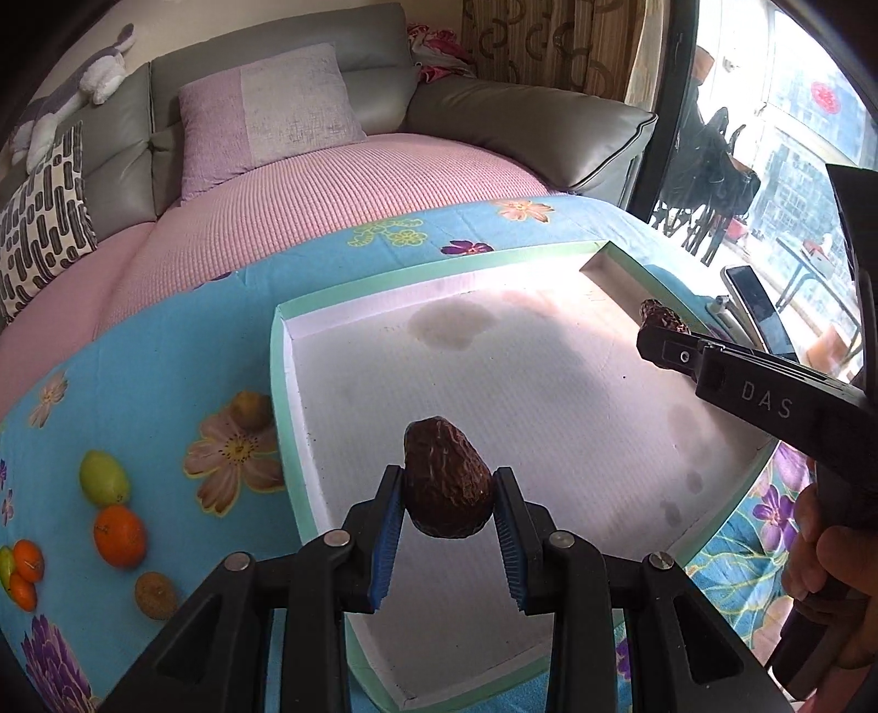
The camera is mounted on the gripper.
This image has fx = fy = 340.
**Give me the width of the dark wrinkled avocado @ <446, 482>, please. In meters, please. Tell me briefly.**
Around 0.030 m across.

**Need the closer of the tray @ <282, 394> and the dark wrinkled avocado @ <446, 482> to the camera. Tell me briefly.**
Should be the dark wrinkled avocado.

